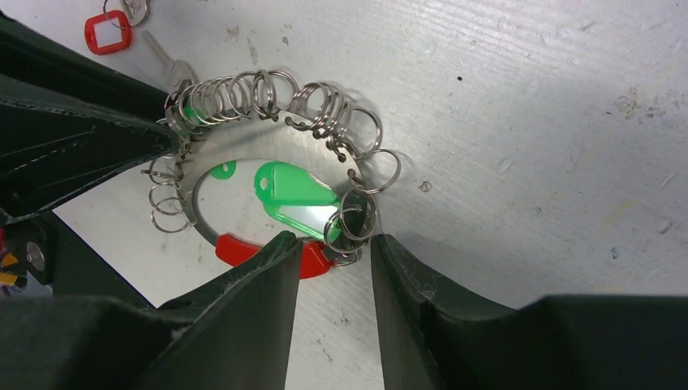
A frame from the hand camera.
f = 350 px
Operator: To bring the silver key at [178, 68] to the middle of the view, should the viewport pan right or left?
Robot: left
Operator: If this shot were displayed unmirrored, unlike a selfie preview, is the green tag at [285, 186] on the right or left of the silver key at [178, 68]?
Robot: right
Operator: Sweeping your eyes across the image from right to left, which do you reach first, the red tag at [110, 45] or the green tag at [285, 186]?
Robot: the green tag
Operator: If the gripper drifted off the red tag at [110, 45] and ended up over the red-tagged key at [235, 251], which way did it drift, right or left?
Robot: right
